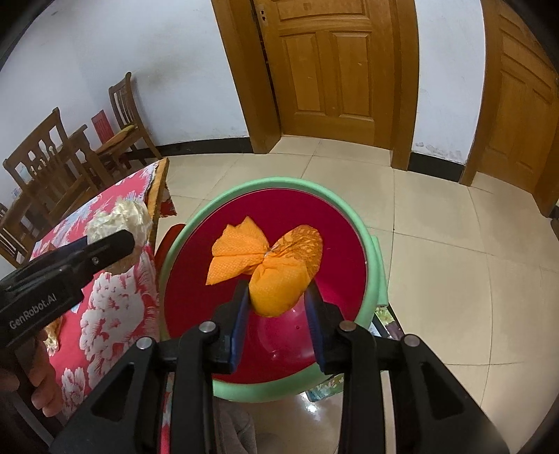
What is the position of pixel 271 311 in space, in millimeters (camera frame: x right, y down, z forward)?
(-3, 43, 109)

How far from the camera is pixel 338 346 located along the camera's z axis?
0.07 metres

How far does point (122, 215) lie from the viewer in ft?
0.45

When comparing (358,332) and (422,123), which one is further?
(422,123)

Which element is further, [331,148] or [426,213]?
[331,148]

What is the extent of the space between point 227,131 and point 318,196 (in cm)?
133.3

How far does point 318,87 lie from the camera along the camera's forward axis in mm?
1097

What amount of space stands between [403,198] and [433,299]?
1.675ft

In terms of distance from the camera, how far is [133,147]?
65.76 inches

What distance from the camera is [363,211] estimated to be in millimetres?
910

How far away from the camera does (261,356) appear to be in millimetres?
332

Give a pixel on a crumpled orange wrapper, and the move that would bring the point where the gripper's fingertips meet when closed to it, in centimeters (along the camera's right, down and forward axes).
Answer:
(276,268), offset (-0.2, -1.6, -1.4)

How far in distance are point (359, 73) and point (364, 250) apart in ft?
4.00

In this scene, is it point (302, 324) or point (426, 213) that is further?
point (426, 213)

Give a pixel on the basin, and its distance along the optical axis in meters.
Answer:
[195, 223], 0.274 meters

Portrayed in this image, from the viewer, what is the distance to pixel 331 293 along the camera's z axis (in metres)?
0.37

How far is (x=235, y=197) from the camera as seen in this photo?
0.28 meters

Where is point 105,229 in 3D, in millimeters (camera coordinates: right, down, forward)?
(-127, -2, 121)

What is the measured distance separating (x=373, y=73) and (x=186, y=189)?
135.2 centimetres
